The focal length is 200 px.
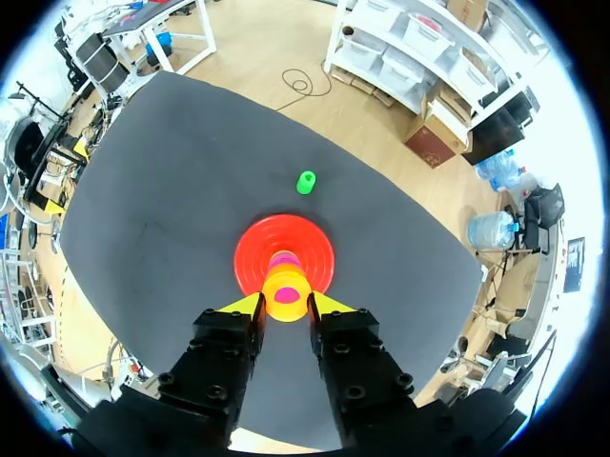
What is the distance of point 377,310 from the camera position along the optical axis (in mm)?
347

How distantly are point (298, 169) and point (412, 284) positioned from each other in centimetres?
33.2

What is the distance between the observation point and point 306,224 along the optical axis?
339mm

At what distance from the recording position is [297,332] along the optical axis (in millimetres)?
334

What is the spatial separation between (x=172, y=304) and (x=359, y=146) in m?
1.29

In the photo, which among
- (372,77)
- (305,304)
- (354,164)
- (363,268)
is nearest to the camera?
(305,304)

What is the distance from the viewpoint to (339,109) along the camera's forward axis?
1245mm

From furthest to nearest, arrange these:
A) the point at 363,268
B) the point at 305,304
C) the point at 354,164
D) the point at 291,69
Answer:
the point at 291,69 → the point at 354,164 → the point at 363,268 → the point at 305,304

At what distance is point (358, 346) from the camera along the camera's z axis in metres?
0.07

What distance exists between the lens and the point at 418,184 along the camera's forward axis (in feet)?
3.91

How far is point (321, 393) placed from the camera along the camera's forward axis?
12.33 inches

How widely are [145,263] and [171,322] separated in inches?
5.28

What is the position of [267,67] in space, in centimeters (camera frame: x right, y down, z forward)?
(-21.6, -128.5, 129.2)

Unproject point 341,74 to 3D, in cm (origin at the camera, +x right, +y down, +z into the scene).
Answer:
(38.1, -117.1, 124.8)

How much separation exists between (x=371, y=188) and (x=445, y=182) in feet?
4.38

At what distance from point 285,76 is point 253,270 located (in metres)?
1.55

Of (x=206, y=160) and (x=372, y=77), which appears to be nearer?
(x=206, y=160)

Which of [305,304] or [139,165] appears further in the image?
[139,165]

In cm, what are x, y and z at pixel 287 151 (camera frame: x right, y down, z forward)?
(-1.2, -13.9, 38.0)

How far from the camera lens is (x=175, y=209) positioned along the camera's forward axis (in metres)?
0.35

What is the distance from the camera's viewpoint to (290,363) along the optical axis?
32.3 centimetres

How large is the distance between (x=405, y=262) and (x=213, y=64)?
6.614 ft

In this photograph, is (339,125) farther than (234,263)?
Yes
